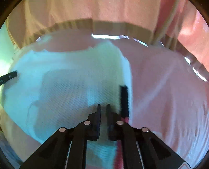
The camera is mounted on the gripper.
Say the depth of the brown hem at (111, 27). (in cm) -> I'd estimate 25.9 cm.
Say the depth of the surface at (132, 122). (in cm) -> I'd estimate 14.0 cm.
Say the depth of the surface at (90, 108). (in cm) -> I'd estimate 13.6 cm.
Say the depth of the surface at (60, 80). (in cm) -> I'd estimate 16.2 cm.
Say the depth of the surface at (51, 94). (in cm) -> I'd estimate 14.9 cm.
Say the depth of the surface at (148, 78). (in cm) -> I'd estimate 19.1 cm.
